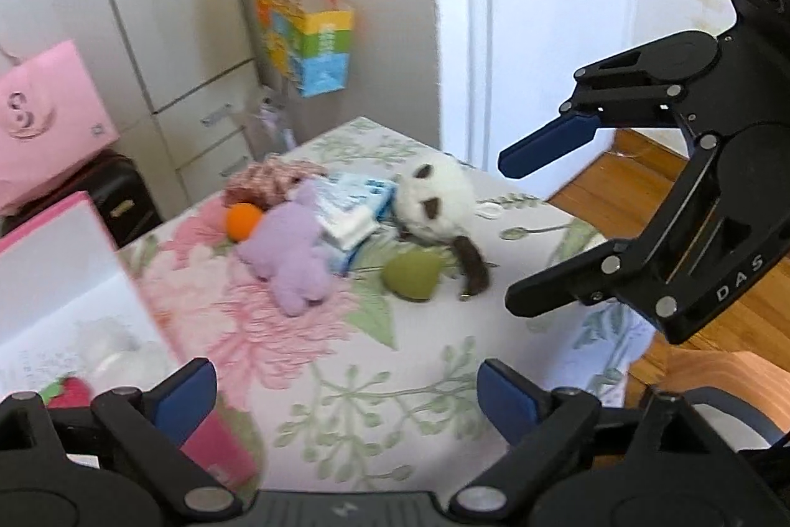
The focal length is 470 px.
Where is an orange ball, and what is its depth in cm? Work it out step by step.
Pixel: (241, 216)
Edges: (229, 238), (251, 203)
Size in the image = sqrt((251 - 229)^2 + (238 - 203)^2) = 41 px
Physical size ≈ 4.0 cm
Distance from the camera = focal length * physical size / size in the image = 470 * 4.0 / 41 = 45.9 cm
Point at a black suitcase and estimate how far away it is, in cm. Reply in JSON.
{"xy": [113, 182], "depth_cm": 87.3}
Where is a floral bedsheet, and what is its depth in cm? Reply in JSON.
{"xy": [355, 393], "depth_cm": 33.9}
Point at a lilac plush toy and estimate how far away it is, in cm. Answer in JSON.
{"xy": [282, 252], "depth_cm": 40.1}
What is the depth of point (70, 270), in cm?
41.6
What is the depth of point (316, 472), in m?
0.296
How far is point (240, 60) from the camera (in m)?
1.216
